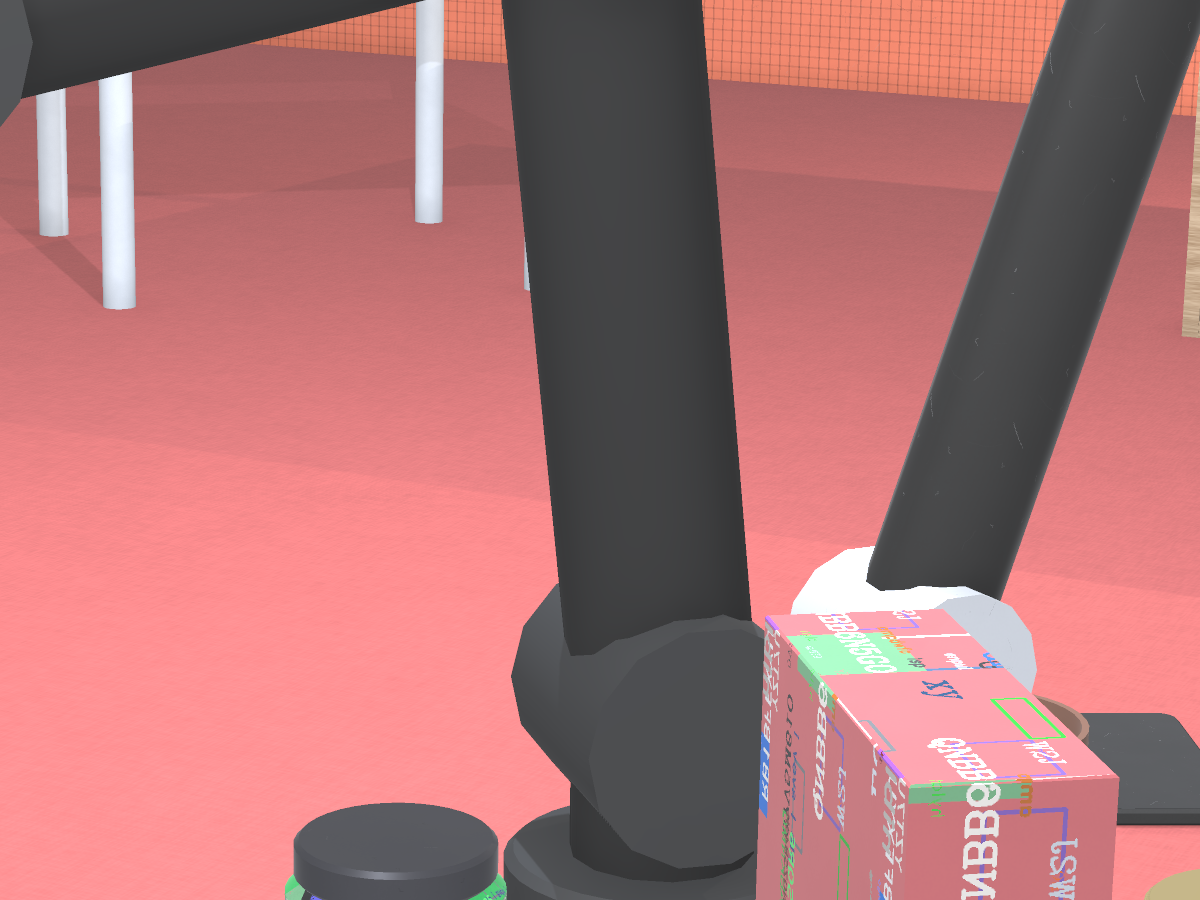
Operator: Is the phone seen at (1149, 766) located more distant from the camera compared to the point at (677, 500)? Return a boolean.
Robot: true
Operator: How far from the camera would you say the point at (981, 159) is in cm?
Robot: approx. 359 centimeters
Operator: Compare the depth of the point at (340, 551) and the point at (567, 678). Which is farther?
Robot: the point at (340, 551)
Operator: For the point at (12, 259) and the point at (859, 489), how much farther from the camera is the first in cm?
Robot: approx. 78 centimeters
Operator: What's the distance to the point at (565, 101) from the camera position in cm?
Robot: approx. 117 centimeters
